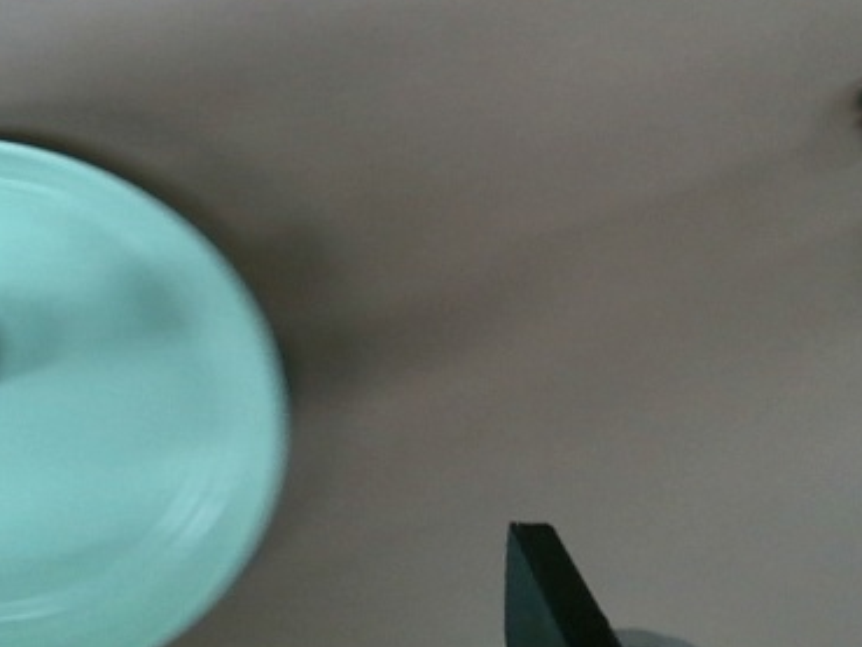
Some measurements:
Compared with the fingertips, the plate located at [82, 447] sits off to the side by 6 cm to the left.
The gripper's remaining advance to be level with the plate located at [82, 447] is 14 cm.
